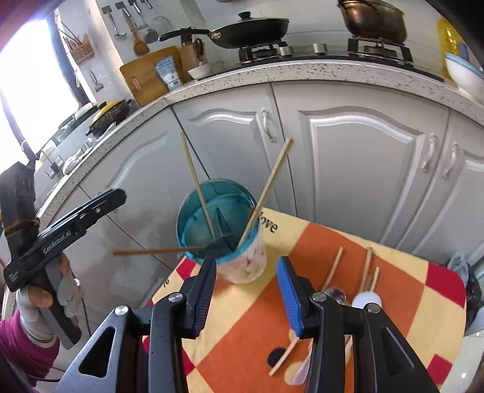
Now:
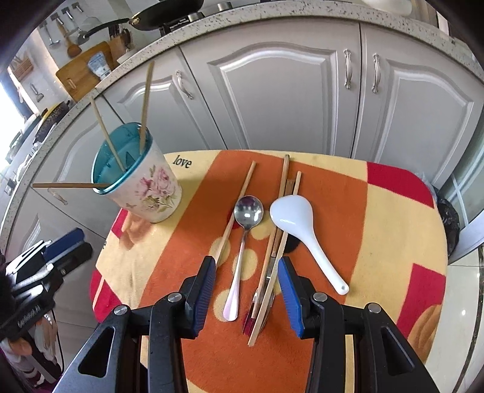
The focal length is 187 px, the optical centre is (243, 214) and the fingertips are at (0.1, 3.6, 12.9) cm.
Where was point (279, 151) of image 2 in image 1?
[362, 239]
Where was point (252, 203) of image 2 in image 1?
[339, 297]
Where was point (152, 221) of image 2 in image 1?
[230, 281]
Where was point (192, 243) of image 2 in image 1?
[275, 317]
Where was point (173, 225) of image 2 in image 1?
[255, 293]
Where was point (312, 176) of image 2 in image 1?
[386, 273]
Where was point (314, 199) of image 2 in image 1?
[384, 297]
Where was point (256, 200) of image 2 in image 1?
[342, 293]
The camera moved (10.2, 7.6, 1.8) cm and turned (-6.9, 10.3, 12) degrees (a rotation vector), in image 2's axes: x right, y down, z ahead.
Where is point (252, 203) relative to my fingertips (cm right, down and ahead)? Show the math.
In image 1: (339, 297)
Lens distortion: too large to triangulate
Depth ≈ 23.9 cm
Right of the camera = (x - centre x) * depth / focal length = (252 - 243) * 23.9 / 187 = 1.2 cm
Down from the camera = (y - centre y) * depth / focal length = (203 - 214) * 23.9 / 187 = -1.4 cm
Offset = (right, down, depth) - fingertips = (1.2, -1.4, 23.9) - (0.1, 3.6, 12.9) = (1.1, -5.0, 11.0) cm
Would closing now pinch that exact spot? no
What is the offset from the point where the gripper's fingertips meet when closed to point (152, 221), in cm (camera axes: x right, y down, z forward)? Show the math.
In image 1: (230, 281)
Lens distortion: too large to triangulate
Depth ≈ 29.1 cm
Right of the camera ≈ -15.6 cm
Down from the camera ≈ 1.2 cm
Offset = (right, down, depth) - fingertips = (-15.6, 1.2, 29.1) - (0.1, 3.6, 12.9) = (-15.7, -2.4, 16.2) cm
Would closing now pinch that exact spot? no
